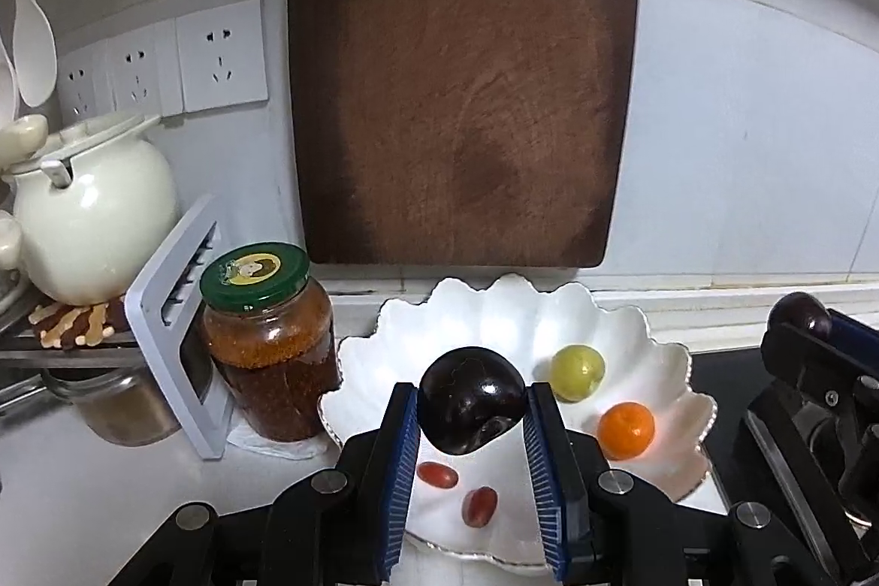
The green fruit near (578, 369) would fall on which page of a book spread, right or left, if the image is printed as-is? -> right
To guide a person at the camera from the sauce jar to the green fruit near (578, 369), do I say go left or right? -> right
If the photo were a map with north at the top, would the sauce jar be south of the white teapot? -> yes
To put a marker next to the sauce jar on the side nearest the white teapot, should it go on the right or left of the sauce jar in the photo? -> left
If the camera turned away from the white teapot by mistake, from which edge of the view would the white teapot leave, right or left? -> left
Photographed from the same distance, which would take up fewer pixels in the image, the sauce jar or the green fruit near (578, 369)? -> the green fruit
